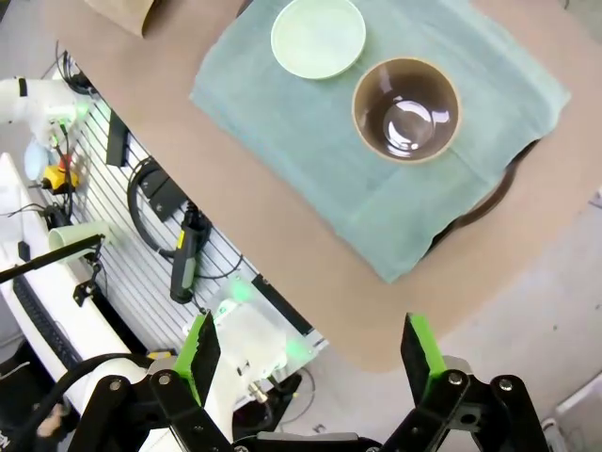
How far off is the surface at [579, 191] from the surface at [364, 315]? (in centimetres) around 35.0 cm
Is the surface at [364, 315] further away from the camera than the surface at [187, 308]? no
Please report the distance between the lens and the surface at [579, 191]. (in centimetres) around 34.3 cm
